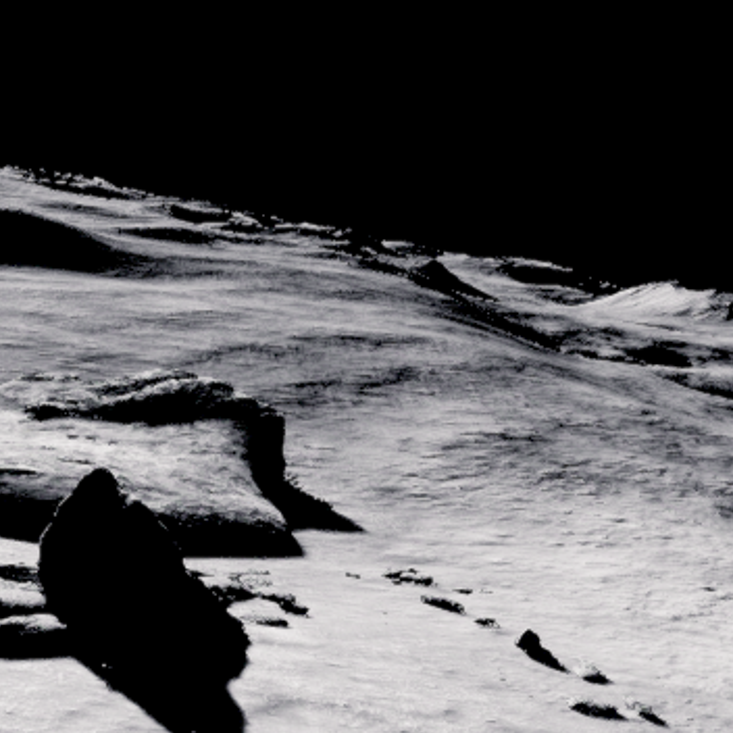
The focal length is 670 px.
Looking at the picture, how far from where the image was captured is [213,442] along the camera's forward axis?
3537cm

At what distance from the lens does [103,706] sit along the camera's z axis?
26.7ft

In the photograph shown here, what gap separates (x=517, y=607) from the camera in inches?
849

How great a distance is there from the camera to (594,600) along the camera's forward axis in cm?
2398

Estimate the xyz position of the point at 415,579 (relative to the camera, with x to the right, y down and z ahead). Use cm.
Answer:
(179, 776, 2311)

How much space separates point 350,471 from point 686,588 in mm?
23094

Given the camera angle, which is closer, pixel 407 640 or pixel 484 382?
pixel 407 640

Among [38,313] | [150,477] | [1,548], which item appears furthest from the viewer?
[38,313]

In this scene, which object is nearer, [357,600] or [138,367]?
[357,600]

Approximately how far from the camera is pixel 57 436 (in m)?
33.1

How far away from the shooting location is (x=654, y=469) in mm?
52833

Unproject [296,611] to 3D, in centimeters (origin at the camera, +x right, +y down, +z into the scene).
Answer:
(-169, 612, 1597)

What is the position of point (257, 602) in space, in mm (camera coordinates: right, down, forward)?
(-2746, 6094, 16521)

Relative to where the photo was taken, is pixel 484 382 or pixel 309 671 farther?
pixel 484 382

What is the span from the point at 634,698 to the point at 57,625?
1139cm

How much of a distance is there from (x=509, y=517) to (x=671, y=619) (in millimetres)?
14869

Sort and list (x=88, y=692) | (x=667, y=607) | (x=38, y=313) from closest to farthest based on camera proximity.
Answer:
(x=88, y=692) < (x=667, y=607) < (x=38, y=313)

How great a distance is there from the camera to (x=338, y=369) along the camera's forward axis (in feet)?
242

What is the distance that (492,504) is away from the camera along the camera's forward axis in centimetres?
3995

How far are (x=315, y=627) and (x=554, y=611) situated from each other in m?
10.6

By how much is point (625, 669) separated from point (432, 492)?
1012 inches

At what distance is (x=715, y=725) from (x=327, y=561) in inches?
592

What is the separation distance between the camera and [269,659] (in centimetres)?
1166
